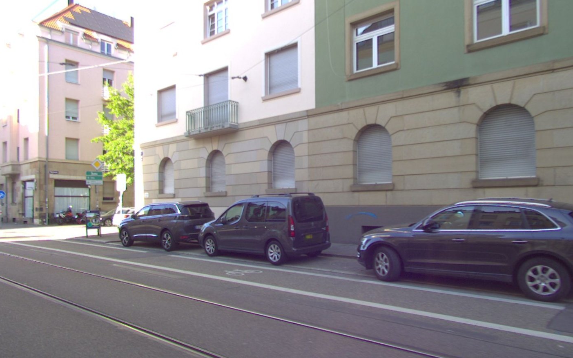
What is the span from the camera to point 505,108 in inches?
432

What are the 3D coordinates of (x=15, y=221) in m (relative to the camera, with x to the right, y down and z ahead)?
(-24.31, 3.66, 36.24)

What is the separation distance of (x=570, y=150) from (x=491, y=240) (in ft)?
14.7

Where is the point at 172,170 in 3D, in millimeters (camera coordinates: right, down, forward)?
(-5829, -410, 20960)

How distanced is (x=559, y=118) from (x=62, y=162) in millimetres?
34977

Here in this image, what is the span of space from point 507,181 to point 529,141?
116 centimetres

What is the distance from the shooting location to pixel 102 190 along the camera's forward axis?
36.6 metres

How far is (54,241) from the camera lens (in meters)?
17.6

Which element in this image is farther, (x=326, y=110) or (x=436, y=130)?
(x=326, y=110)

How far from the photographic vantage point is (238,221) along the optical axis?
11571 millimetres

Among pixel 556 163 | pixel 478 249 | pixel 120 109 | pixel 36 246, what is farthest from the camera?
pixel 120 109

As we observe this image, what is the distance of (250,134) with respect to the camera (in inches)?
665

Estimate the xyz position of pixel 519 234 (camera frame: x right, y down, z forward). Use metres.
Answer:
(3.89, 0.91, 6.79)

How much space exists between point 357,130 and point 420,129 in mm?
2141

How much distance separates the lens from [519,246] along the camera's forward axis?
6756 millimetres

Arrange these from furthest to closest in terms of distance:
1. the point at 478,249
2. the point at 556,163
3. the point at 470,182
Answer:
the point at 470,182 → the point at 556,163 → the point at 478,249

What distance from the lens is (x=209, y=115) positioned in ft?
62.0

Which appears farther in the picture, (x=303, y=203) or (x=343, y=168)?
(x=343, y=168)

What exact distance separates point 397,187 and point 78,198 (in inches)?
1227

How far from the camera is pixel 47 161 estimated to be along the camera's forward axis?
1302 inches

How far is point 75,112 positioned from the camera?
35.3 meters

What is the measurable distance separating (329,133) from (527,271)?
27.8ft
